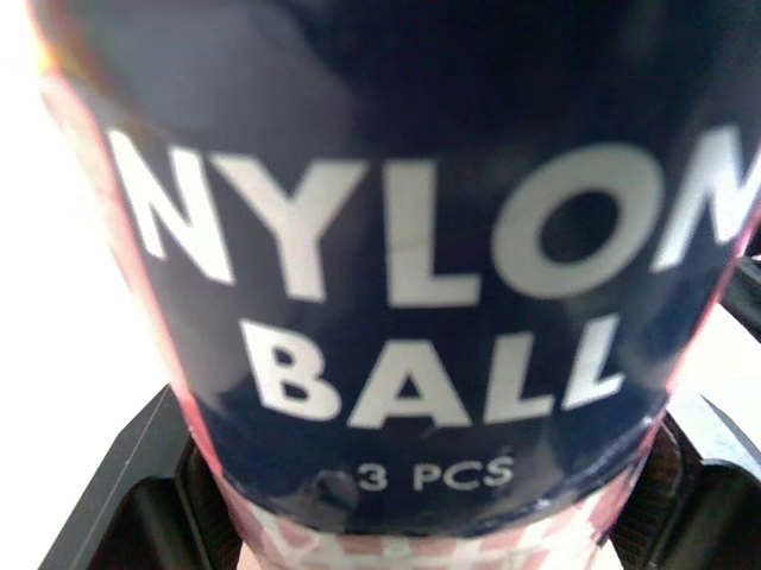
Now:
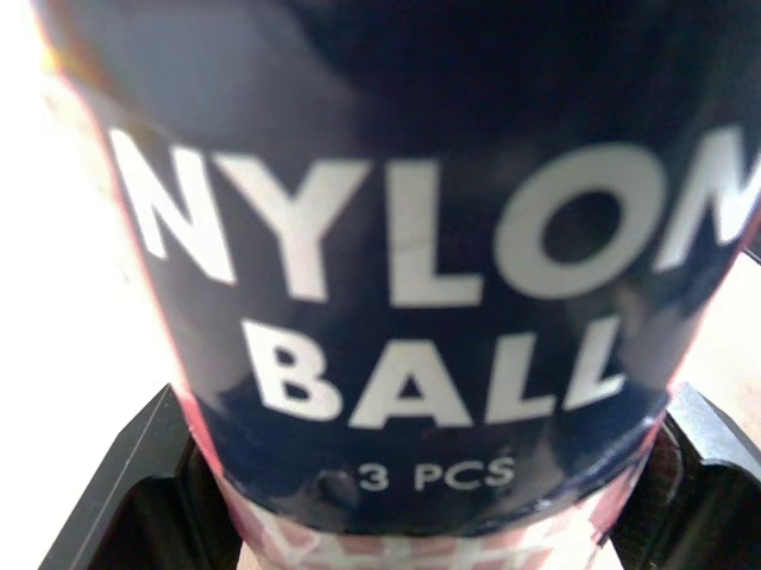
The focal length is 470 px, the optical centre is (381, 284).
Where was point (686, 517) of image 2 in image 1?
on the gripper
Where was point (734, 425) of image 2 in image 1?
on the gripper
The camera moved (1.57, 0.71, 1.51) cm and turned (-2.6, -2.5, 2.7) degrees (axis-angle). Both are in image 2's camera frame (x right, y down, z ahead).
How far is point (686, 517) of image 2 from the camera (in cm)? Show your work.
In image 1: it moves with the camera, so can't triangulate
Depth by eye ≈ 6.1 cm
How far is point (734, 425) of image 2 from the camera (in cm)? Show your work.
In image 1: it moves with the camera, so can't triangulate
Depth by eye ≈ 6.3 cm
